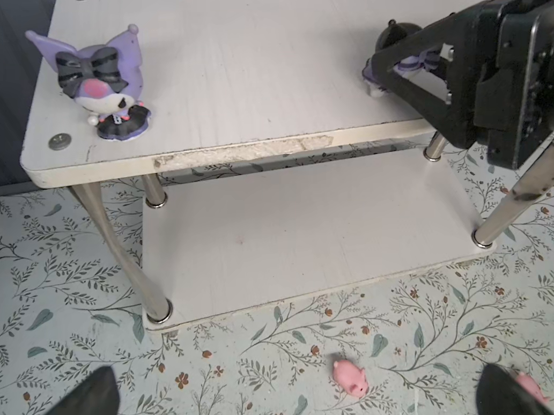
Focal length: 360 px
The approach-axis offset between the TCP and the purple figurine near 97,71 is 12.1 cm.
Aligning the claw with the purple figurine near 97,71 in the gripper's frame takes 9.6 cm left and 5.3 cm up.
